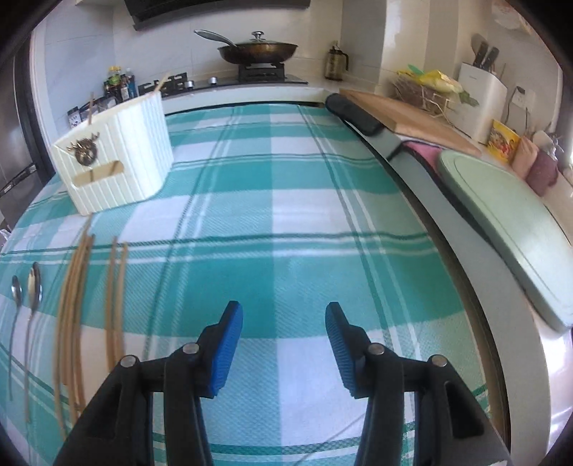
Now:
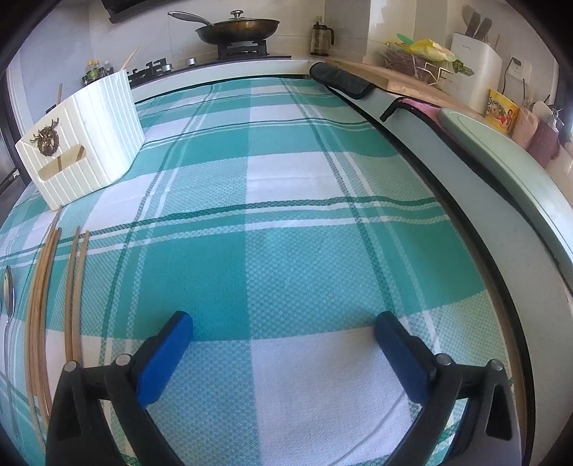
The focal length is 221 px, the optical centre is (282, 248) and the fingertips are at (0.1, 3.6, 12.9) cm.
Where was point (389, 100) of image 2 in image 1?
[395, 142]
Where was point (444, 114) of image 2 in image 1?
[441, 160]
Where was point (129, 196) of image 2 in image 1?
[165, 214]
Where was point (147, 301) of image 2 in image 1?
[190, 307]
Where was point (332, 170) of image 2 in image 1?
[342, 207]
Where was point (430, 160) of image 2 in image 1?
[426, 200]
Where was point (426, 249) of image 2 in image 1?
[415, 276]
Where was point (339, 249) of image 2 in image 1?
[345, 274]
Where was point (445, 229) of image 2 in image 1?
[433, 260]
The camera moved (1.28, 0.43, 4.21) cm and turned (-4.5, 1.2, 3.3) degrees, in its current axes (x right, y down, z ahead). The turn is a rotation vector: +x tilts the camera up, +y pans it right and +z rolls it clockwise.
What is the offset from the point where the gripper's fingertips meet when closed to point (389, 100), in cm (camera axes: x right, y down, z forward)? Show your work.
Match in image 1: (395, 142)
Lens distortion: too large to triangulate
Depth: about 20.5 cm
Right of the camera: about 13.3 cm
Down from the camera: about -18.4 cm
From the fingertips = (right, down, depth) - fingertips = (13.3, -18.4, 20.5) - (0.1, 3.6, 12.9) = (13.2, -22.0, 7.6) cm
Between the fingers? no
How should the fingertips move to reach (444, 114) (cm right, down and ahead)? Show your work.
Match in image 1: (441, 160)
Lens distortion: too large to triangulate
Depth: about 14.0 cm
Right of the camera: about 15.7 cm
Down from the camera: about -13.0 cm
From the fingertips = (right, down, depth) - fingertips = (15.7, -13.0, 14.0) - (0.1, 3.6, 12.9) = (15.6, -16.6, 1.1) cm
Between the fingers? no
